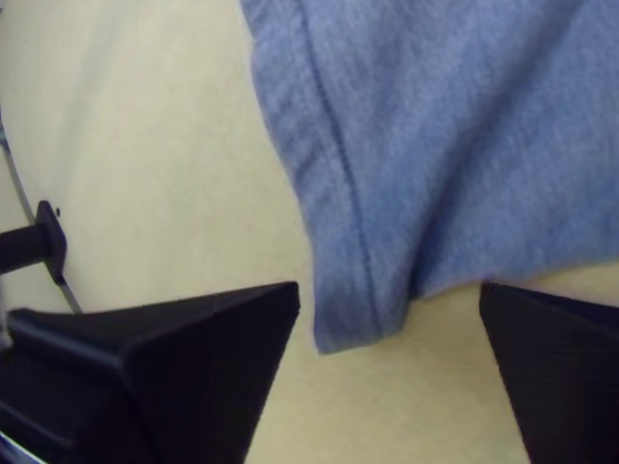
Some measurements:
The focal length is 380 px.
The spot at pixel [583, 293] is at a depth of 10.2 cm.
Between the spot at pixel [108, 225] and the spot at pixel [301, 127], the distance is 14.1 cm.
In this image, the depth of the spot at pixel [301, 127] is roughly 13.4 cm.
